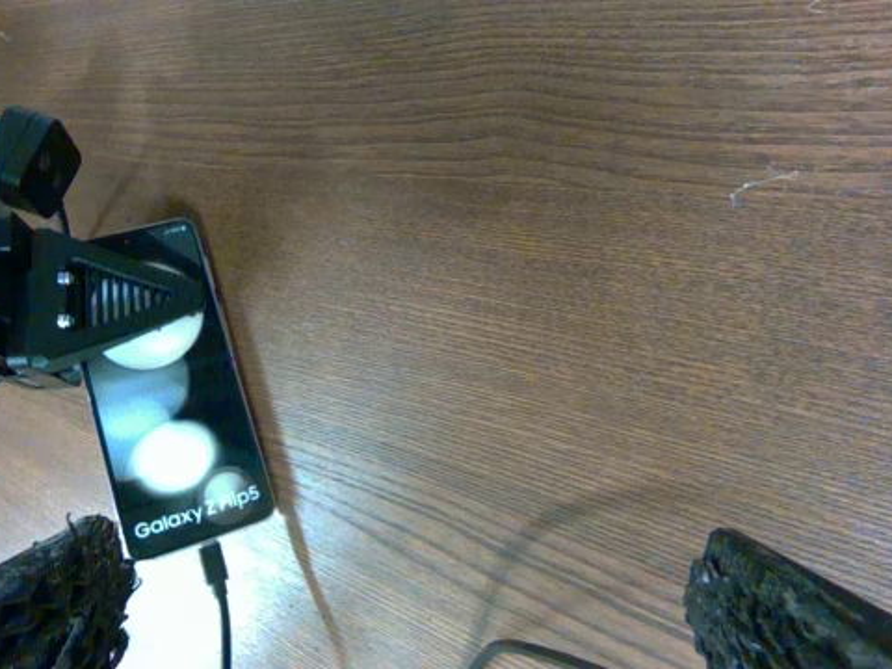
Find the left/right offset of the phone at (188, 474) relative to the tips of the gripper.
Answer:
12 cm left.
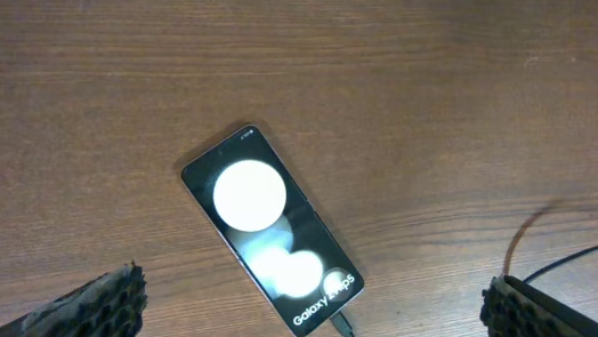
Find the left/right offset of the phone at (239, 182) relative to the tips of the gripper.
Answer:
7 cm left.
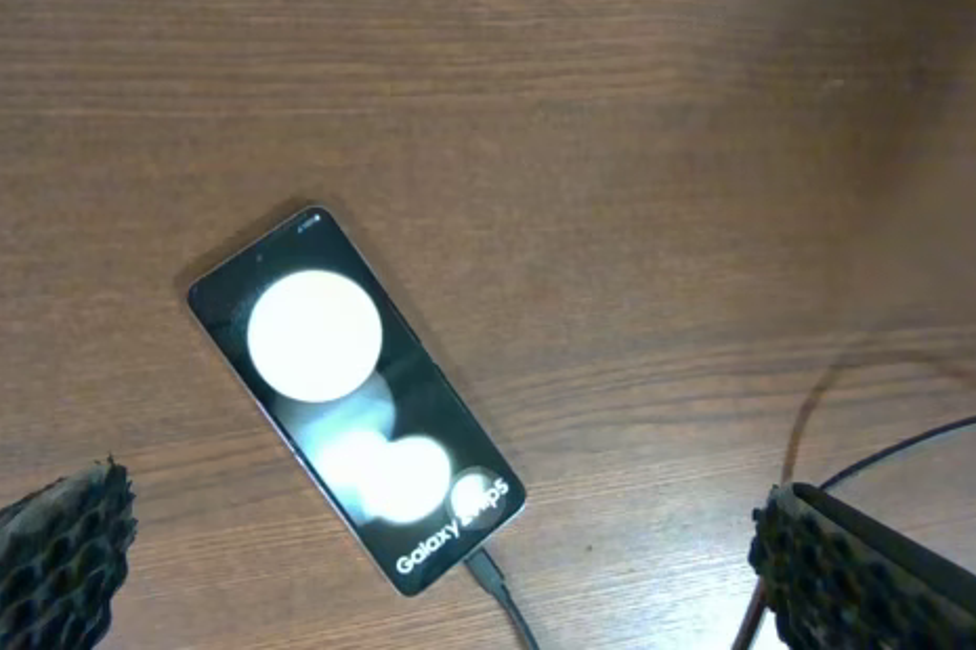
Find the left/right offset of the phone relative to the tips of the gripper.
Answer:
5 cm left.
